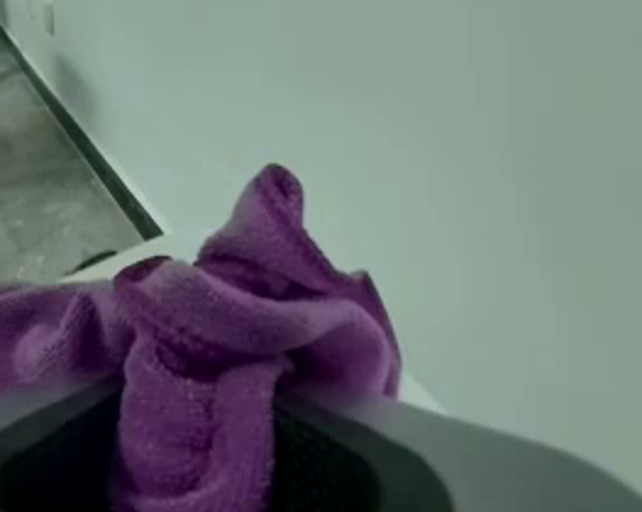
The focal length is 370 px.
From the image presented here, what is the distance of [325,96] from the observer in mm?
375

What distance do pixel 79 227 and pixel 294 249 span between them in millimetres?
854

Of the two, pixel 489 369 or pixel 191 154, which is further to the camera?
pixel 191 154

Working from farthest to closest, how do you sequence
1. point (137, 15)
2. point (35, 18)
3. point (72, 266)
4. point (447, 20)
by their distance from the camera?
point (35, 18) > point (72, 266) > point (137, 15) > point (447, 20)

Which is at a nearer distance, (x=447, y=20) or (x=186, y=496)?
(x=186, y=496)

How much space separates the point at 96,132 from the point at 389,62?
0.803 m

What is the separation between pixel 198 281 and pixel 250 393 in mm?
33

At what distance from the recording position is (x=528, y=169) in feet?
0.960

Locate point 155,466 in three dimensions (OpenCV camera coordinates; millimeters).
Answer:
(-37, 54, 81)

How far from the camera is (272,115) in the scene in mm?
430

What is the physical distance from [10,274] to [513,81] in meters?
0.881

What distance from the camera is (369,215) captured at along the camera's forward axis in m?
0.407

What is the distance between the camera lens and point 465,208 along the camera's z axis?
340 millimetres

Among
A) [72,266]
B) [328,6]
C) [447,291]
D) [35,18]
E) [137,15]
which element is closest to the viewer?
[328,6]

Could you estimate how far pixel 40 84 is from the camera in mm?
989

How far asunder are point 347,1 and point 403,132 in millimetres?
135

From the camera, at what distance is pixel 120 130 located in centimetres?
69.9

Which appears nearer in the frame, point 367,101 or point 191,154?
point 367,101

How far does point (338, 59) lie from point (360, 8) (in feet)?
0.182

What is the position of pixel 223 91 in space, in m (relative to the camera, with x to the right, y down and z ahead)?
(-0.125, -0.226, 0.464)

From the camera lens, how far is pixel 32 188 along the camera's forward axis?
76.5cm

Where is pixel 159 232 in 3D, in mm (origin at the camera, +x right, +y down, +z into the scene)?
(-339, -43, 739)

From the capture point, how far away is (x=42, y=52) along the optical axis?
865mm
